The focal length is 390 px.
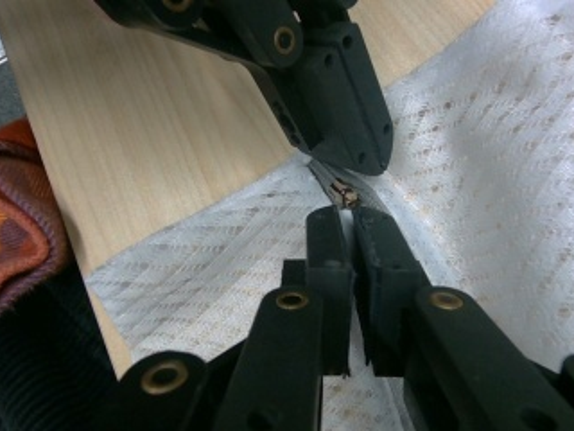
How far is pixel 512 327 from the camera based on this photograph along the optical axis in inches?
3.70

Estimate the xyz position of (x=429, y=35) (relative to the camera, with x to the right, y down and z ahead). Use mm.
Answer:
(48, -61, 128)

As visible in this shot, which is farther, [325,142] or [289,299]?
[325,142]

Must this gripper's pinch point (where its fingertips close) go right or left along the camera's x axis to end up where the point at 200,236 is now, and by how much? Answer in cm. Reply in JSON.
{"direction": "left", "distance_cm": 4.4}

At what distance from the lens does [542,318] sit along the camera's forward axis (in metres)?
0.090

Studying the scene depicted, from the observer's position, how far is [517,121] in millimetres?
96

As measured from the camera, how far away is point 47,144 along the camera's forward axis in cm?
15.3

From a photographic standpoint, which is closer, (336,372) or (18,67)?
(336,372)

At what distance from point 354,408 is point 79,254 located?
103mm

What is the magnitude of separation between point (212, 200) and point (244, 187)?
1.2cm

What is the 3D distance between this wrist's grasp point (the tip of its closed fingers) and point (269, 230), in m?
0.023

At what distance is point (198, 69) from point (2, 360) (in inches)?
4.74

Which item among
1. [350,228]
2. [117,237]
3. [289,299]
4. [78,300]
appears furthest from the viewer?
[78,300]

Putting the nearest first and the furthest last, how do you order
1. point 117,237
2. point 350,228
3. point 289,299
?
point 289,299 < point 350,228 < point 117,237

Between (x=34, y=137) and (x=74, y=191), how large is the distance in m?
0.031

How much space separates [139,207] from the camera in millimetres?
137

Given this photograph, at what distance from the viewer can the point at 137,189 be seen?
0.139 meters

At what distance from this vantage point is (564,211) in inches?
3.47

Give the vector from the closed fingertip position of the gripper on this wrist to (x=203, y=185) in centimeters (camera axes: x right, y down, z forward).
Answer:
(-4.4, -1.6, 2.1)

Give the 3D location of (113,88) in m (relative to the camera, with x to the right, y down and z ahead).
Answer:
(-0.065, -0.048, 0.152)

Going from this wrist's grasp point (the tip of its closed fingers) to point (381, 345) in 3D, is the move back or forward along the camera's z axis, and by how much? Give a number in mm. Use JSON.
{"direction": "back", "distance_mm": 46}

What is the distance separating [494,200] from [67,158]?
14.6 cm

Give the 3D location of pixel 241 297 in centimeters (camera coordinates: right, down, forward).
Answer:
(-1.3, 2.4, 11.6)

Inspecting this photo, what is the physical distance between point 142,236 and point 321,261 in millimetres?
85

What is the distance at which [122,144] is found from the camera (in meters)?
0.145

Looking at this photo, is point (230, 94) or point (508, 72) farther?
point (230, 94)

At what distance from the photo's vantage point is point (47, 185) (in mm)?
154
